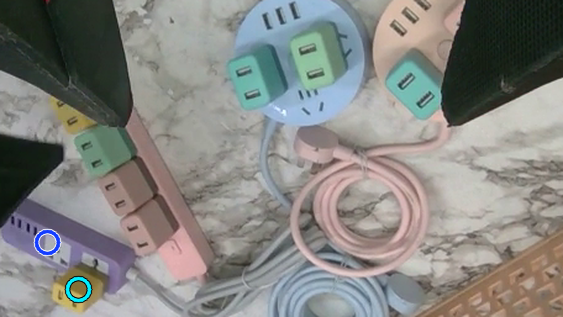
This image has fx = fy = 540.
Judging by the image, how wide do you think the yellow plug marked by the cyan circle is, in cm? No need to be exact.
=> It measures about 5 centimeters.
